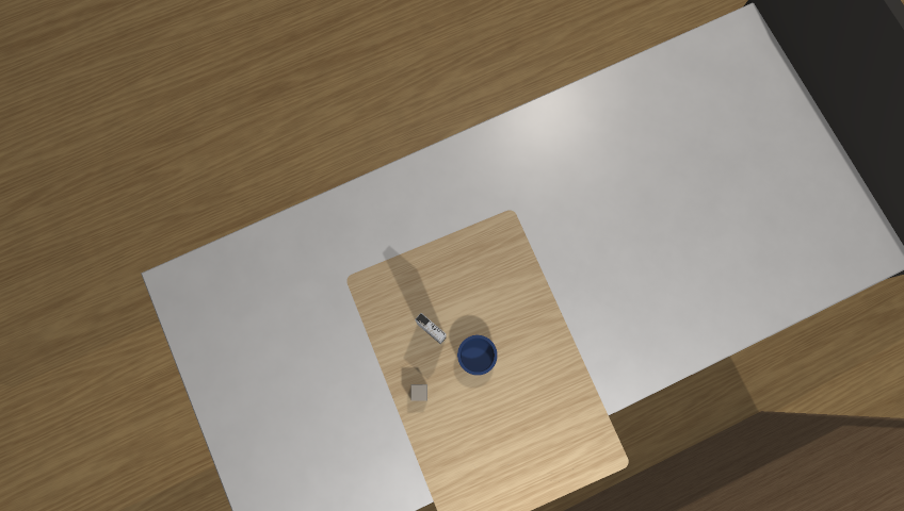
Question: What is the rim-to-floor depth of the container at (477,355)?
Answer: 1.9 centimeters

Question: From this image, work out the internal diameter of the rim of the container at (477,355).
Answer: 5.1 centimeters

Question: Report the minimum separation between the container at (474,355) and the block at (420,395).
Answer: 5.7 centimeters

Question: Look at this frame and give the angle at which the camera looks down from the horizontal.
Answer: 78 deg

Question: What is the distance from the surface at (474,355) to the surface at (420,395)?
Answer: 10.3 centimeters

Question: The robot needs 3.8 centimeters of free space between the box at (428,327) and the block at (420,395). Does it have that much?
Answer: Yes

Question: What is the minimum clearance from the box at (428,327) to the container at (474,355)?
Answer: 2.4 centimeters

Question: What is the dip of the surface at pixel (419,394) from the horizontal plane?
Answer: 1 deg

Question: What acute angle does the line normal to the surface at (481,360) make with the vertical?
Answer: 0 deg

